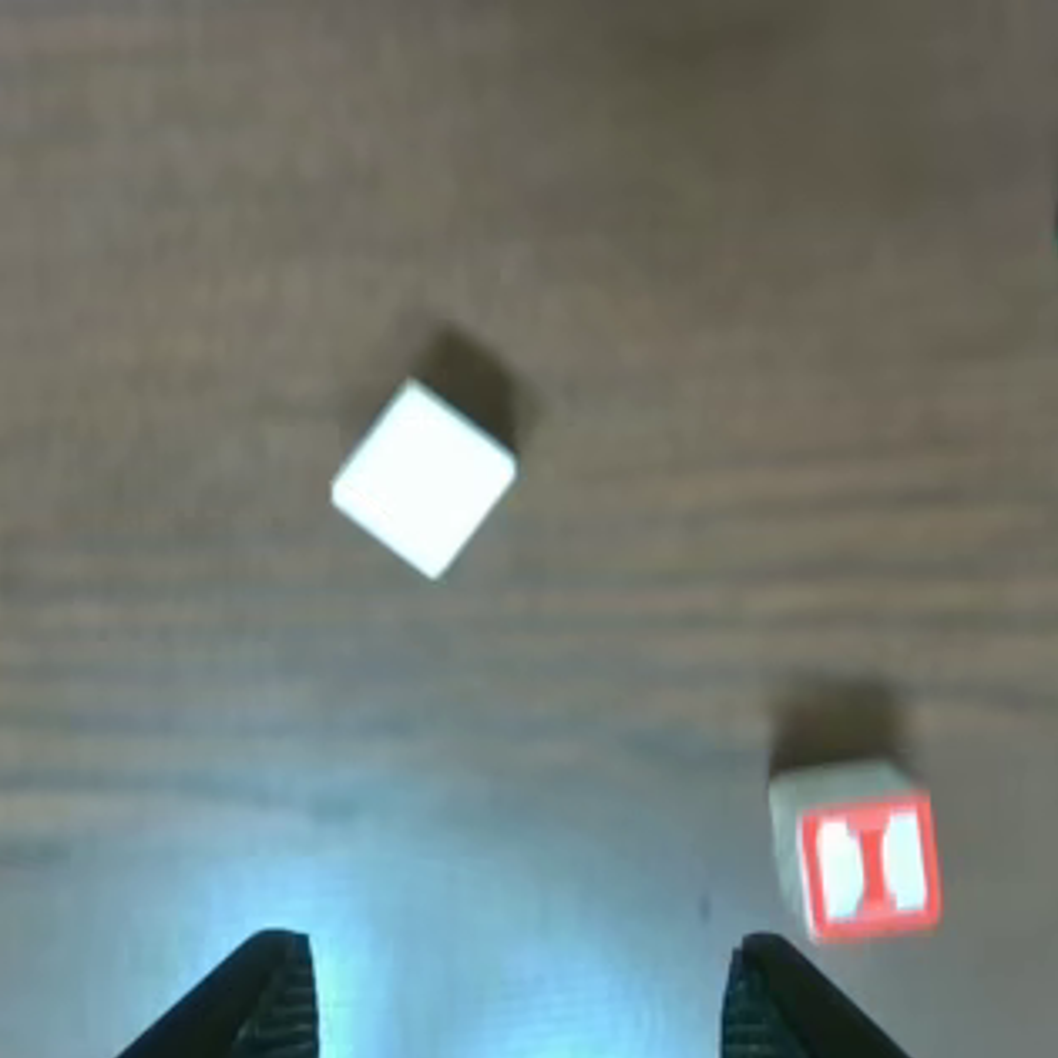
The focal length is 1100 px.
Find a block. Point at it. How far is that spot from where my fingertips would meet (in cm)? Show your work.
Where the fingertips would meet: at (498, 988), depth ≈ 9.5 cm
Block: at (428, 468), depth ≈ 23.5 cm
Ahead = object depth - fingertip depth = 23.5 - 9.5 = 14.0 cm
Right of the fingertips ≈ -1.7 cm
Down from the fingertips ≈ -6.3 cm
Straight-line distance = √(ahead² + right² + down²) = √(14.0² + (-1.7)² + (-6.3)²) = 15.4 cm
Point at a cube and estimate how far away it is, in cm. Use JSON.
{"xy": [848, 807], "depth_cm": 24.4}
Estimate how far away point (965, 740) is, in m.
0.27
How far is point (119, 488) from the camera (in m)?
0.27
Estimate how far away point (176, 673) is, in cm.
27.0
